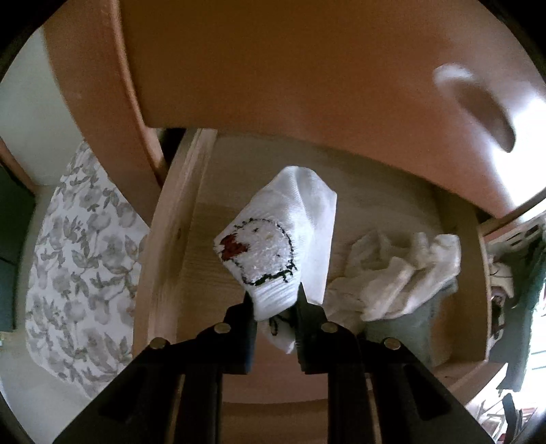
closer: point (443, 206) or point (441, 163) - point (441, 163)
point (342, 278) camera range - 181mm
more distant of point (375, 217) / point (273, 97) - point (375, 217)
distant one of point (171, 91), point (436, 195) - point (436, 195)
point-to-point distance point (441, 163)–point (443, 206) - 218mm
